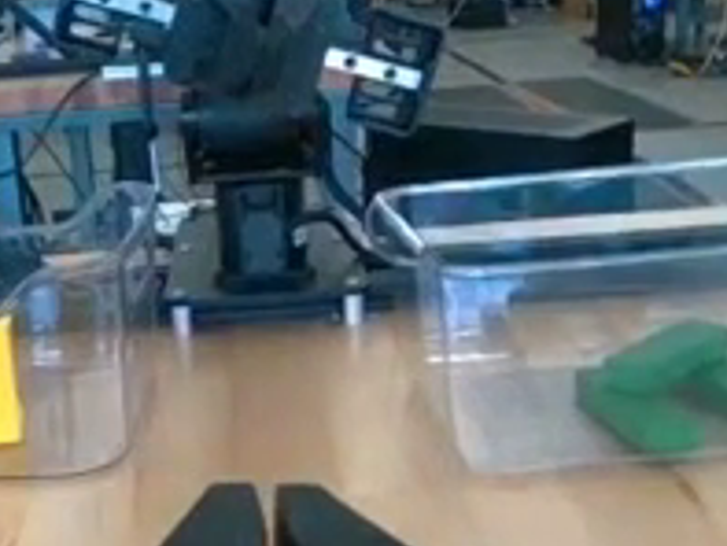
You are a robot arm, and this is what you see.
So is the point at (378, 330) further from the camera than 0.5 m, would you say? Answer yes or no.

yes

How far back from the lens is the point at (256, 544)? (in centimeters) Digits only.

8.6

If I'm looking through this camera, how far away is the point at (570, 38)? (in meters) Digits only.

5.535

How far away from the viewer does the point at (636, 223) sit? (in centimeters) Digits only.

60.7

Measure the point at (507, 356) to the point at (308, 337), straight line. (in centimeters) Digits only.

23.0

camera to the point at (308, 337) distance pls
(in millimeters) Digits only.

719

